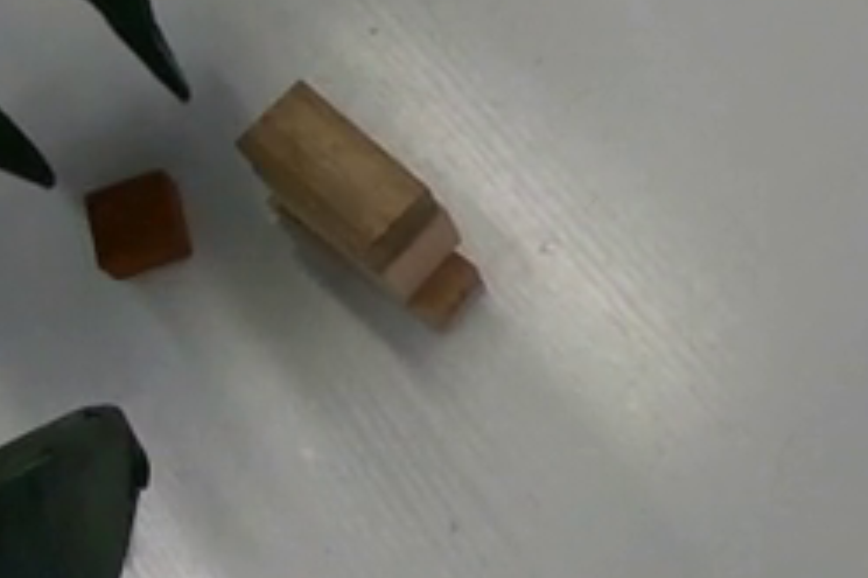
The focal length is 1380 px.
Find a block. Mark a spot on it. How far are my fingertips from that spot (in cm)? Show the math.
Where the fingertips would meet: at (521, 443), depth ~ 14.9 cm
Block: at (141, 236), depth ~ 47.7 cm
Forward = object depth - fingertip depth = 47.7 - 14.9 = 32.8 cm
Right of the fingertips ~ -14.4 cm
Down from the fingertips ~ -3.1 cm
Straight-line distance = sqrt(forward**2 + right**2 + down**2) = sqrt(32.8**2 + (-14.4)**2 + (-3.1)**2) = 36.0 cm
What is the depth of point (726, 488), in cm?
43.6
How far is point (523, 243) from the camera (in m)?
0.471
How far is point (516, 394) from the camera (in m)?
0.454
